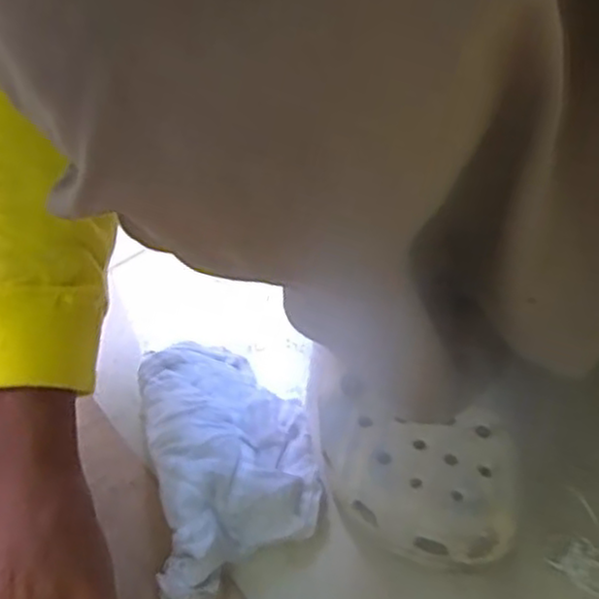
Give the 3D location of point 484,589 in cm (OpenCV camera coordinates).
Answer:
(10.3, 16.2, 40.0)

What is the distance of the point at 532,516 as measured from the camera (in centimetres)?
43.0

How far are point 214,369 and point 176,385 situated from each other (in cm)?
2.8

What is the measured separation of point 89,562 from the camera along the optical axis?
0.323 m

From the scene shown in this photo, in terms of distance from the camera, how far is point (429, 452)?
0.416m

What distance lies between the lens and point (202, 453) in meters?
0.412

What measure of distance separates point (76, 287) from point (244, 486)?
13.9 centimetres

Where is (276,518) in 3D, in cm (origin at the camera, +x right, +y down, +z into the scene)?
(-1.3, 12.5, 41.0)

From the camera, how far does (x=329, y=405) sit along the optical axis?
45.0cm

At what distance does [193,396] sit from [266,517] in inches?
3.69

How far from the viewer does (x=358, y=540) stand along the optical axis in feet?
1.390

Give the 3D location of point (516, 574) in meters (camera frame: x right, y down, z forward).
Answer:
(0.123, 0.156, 0.406)

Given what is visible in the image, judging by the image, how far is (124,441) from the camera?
471mm

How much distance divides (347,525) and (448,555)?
0.066 m

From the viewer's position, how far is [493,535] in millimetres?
383

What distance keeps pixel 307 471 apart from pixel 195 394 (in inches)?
3.34

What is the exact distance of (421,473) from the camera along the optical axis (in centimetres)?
41.0
